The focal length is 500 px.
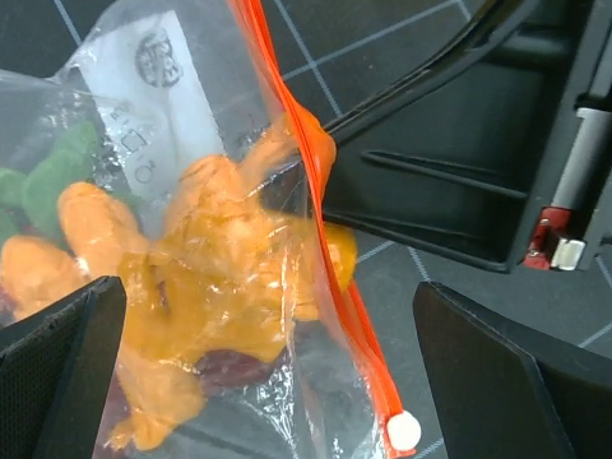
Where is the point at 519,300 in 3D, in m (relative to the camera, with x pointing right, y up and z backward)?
(0.123, -0.041, -0.294)

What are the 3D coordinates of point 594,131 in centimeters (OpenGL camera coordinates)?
(7.4, 2.5, -13.2)

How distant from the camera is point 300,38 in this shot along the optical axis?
282 millimetres

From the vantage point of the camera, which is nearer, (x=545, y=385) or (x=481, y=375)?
(x=545, y=385)

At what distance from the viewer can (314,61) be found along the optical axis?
28.2cm

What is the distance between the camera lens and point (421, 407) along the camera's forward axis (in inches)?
10.78

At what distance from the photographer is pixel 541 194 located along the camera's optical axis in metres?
0.14

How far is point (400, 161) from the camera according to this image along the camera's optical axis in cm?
15.5

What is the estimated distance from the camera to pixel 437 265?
0.28 meters

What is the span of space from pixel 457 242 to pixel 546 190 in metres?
0.03

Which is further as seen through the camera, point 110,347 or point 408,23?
point 408,23

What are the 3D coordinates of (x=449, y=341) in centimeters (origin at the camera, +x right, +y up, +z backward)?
(3.4, -2.7, -12.1)

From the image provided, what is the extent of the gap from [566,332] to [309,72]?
0.695 feet

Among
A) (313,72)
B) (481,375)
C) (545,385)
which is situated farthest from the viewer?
(313,72)

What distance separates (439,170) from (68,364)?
113 mm

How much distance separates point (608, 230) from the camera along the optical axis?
13.7cm

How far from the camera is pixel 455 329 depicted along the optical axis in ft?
0.39

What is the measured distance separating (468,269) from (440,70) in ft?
0.56

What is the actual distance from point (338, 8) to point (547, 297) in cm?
20.8

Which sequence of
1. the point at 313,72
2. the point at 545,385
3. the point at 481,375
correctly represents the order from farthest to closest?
the point at 313,72 > the point at 481,375 > the point at 545,385

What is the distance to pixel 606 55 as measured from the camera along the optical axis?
0.12m

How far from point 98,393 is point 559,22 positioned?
0.15 metres
